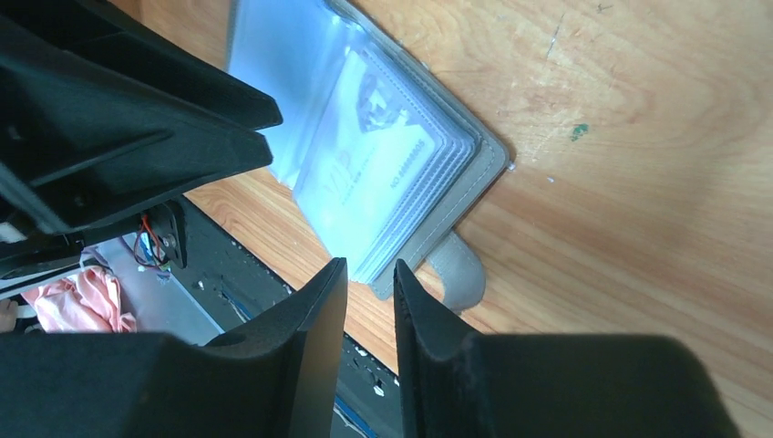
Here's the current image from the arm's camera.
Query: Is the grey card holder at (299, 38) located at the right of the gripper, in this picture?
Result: No
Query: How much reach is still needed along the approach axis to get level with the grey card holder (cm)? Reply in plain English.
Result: About 8.7 cm.
